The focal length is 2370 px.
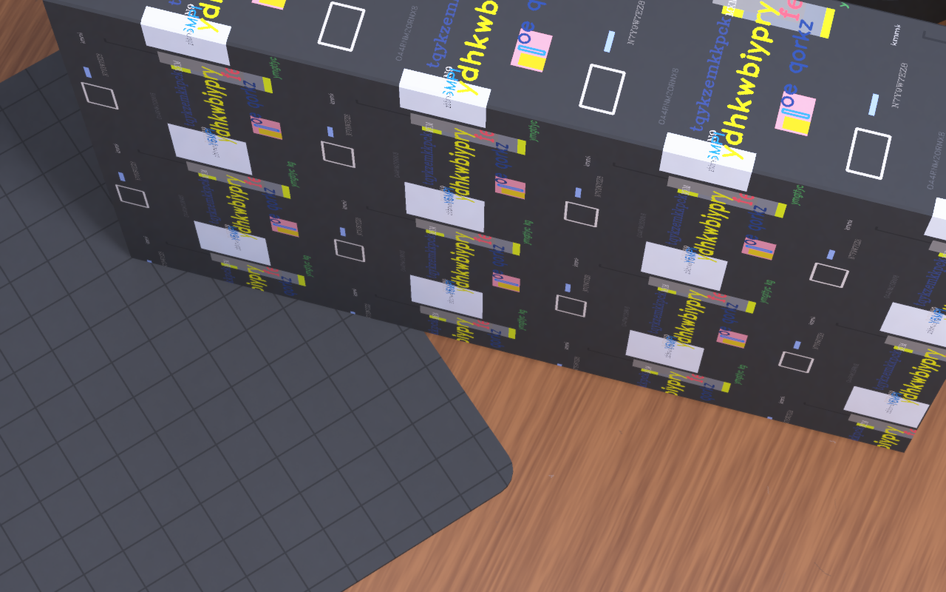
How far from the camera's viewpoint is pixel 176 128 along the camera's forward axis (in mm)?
749

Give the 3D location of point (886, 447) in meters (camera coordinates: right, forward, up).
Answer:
(0.147, 0.844, -0.054)

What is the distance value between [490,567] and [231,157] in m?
0.178

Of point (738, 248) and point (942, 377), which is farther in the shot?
point (942, 377)

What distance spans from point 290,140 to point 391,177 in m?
0.033

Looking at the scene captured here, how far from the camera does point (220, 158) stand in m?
0.762

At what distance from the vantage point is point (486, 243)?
76.8 centimetres

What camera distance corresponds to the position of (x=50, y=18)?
2.292 feet

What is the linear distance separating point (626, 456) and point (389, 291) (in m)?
0.104

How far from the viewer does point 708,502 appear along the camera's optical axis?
840 mm

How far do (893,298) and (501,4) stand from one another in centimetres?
15.2

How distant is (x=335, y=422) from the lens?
0.849 m

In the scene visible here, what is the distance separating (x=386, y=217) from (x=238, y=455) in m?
0.124

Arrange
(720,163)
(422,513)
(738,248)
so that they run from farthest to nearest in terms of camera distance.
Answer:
(422,513) → (738,248) → (720,163)

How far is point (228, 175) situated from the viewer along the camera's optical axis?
30.46 inches

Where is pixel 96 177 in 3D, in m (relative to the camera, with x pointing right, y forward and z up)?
(-0.140, 0.884, 0.044)

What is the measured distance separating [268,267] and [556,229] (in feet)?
0.461

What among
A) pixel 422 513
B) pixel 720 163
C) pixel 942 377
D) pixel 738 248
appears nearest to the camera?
pixel 720 163

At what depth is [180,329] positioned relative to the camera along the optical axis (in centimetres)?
86.2

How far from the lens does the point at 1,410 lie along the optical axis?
850 millimetres

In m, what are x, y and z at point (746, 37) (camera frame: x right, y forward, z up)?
(0.079, 0.684, 0.074)

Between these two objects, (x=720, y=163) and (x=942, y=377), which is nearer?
(x=720, y=163)
